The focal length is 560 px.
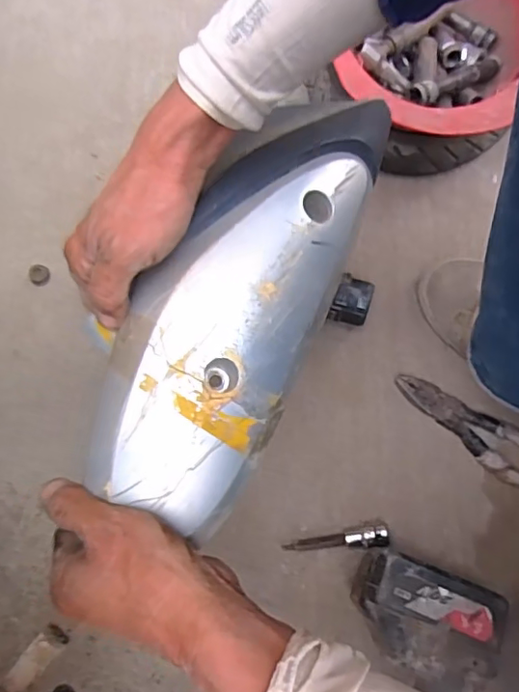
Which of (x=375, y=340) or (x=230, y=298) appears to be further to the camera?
(x=375, y=340)

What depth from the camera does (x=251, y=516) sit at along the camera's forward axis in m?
0.534

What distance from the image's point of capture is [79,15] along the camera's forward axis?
0.746 m

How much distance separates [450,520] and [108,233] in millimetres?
419

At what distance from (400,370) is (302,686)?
14.62 inches

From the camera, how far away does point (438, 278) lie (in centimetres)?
57.1

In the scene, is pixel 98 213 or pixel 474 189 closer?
pixel 98 213

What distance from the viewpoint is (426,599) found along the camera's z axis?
1.470 feet

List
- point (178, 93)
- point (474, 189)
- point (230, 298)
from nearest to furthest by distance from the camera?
1. point (178, 93)
2. point (230, 298)
3. point (474, 189)

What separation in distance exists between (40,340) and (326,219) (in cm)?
35.6

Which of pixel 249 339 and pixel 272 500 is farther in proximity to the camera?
pixel 272 500

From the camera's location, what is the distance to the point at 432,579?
1.487 feet

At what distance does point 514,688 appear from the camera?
1.633 ft

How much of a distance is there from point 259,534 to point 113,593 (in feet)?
0.844

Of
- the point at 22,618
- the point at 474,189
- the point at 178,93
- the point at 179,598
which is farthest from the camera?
the point at 474,189

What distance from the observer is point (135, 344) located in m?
0.345

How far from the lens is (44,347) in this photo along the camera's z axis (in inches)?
23.25

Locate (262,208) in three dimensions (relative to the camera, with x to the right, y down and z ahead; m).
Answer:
(0.002, -0.092, 0.375)

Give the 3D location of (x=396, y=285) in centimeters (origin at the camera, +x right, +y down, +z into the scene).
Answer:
(14.8, -6.6, 60.4)

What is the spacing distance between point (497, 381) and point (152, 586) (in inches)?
12.35

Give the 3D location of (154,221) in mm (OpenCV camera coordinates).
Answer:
(-60, -71, 320)

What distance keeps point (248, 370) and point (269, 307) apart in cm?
4.3

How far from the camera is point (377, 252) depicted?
607mm
